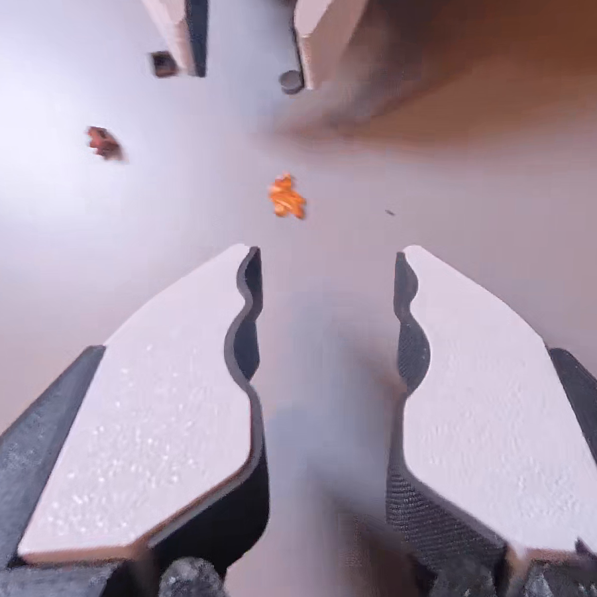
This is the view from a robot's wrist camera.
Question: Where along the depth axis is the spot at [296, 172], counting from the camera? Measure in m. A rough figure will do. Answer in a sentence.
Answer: The estimated depth of the spot at [296, 172] from the camera is 0.18 m.

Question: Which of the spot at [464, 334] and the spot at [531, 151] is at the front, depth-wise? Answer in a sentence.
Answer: Of the spot at [464, 334] and the spot at [531, 151], nearest the camera position is the spot at [464, 334].

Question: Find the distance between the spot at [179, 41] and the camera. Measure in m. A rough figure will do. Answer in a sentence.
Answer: Along the camera's viewing axis, the spot at [179, 41] is 0.16 m out.

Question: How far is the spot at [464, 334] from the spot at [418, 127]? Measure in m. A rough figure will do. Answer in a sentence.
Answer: The spot at [464, 334] and the spot at [418, 127] sit about 0.10 m from each other.

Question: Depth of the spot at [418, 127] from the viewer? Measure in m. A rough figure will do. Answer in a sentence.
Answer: Along the camera's viewing axis, the spot at [418, 127] is 0.18 m out.

